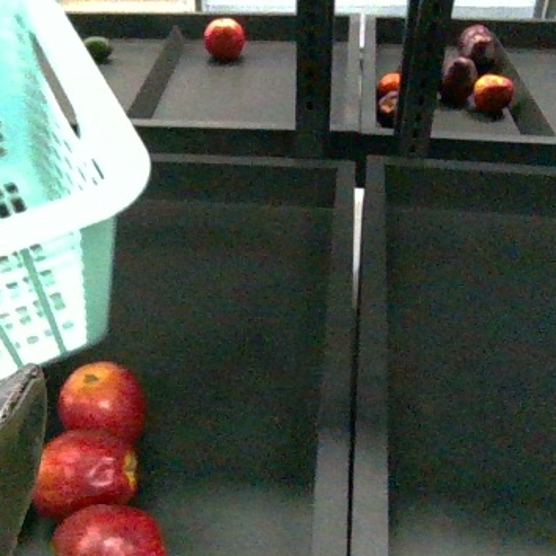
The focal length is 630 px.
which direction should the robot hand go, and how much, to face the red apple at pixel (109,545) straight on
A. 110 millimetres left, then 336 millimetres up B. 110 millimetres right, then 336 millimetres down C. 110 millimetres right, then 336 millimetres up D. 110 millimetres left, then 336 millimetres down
D.
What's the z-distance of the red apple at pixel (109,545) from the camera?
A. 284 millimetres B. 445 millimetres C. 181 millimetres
B.
